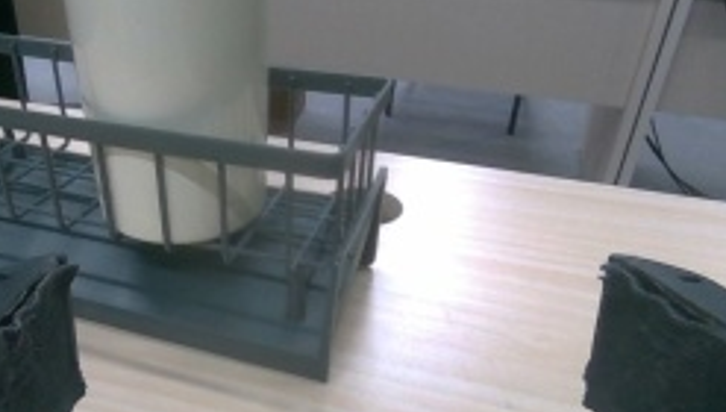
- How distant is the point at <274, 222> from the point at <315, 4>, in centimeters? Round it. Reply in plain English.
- The direct distance between the point at <315, 4> and the point at <274, 222> works out to 135 cm.
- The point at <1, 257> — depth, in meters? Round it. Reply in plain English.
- Along the camera's viewing axis, the point at <1, 257> is 0.30 m out.
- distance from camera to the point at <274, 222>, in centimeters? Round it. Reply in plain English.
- From the viewpoint of this photo, the point at <274, 222> is 32 cm away.
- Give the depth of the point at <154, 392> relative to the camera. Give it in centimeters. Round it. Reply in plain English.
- The depth of the point at <154, 392> is 26 cm.
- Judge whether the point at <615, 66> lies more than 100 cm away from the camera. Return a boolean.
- true
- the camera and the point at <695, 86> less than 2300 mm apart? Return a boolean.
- true
